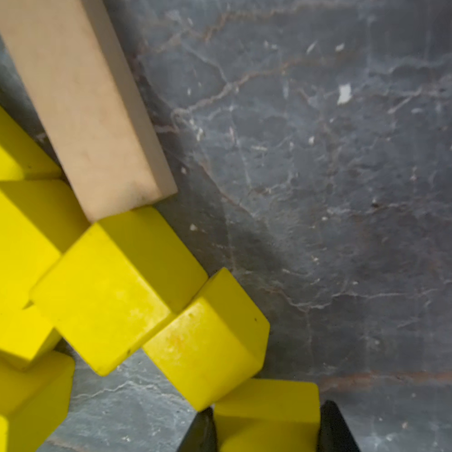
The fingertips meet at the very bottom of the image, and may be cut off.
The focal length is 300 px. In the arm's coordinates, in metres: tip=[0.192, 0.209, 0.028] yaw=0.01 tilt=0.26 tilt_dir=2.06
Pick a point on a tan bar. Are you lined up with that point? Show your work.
Tan bar: at (83, 98)
Going straight down, the gripper lands at: (263, 431)
Error right in the picture: about -0.049 m
Error up in the picture: about 0.090 m
Picture right, in the arm's axes = (cos(yaw), sin(yaw)) = (cos(0.01), sin(0.01)) = (1.000, 0.010)
Picture up, in the arm's axes = (-sin(yaw), cos(yaw)) = (-0.010, 1.000)
Move = error right * picture right + error up * picture up = -0.049 * (1.000, 0.010) + 0.090 * (-0.010, 1.000) = (-0.050, 0.090) m
Goal = tip + move = (0.192, 0.209) + (-0.050, 0.090) = (0.142, 0.299) m
Distance to move = sqrt((-0.050)^2 + 0.090^2) = 0.103 m
Lined up (within 0.02 m)? 0.103 >= 0.02, so no
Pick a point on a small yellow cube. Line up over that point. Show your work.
Small yellow cube: at (266, 446)
Going straight down, the gripper lands at: (263, 431)
Error right in the picture: about 0.002 m
Error up in the picture: about 0.003 m
Picture right, in the arm's axes = (cos(yaw), sin(yaw)) = (cos(0.01), sin(0.01)) = (1.000, 0.010)
Picture up, in the arm's axes = (-sin(yaw), cos(yaw)) = (-0.010, 1.000)
Move = error right * picture right + error up * picture up = 0.002 * (1.000, 0.010) + 0.003 * (-0.010, 1.000) = (0.002, 0.003) m
Goal = tip + move = (0.192, 0.209) + (0.002, 0.003) = (0.194, 0.212) m
Distance to move = sqrt(0.002^2 + 0.003^2) = 0.004 m
Lined up already (within 0.02 m)? 0.004 < 0.02, so yes
